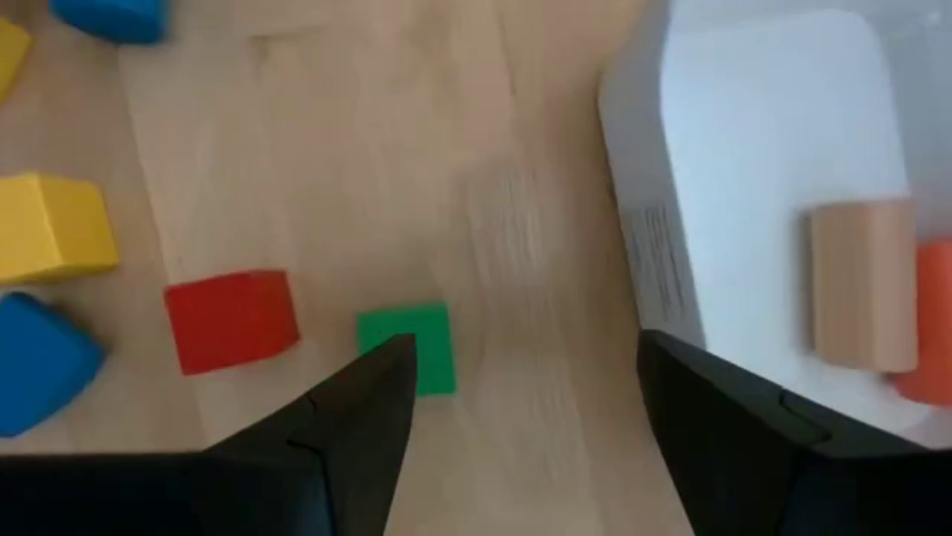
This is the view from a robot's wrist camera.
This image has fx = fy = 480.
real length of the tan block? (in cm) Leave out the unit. 5.9
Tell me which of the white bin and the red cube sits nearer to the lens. red cube
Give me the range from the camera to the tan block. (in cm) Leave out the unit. 16.9
